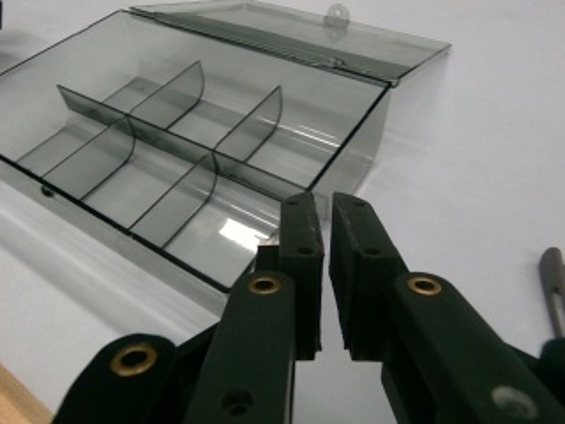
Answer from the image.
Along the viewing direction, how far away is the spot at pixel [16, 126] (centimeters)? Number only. 21.3
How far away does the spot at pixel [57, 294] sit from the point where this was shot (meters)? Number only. 0.167
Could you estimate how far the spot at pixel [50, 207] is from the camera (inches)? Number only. 6.8
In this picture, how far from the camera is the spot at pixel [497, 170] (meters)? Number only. 0.194
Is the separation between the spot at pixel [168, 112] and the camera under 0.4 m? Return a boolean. True
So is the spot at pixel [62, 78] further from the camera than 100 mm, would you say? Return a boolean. True
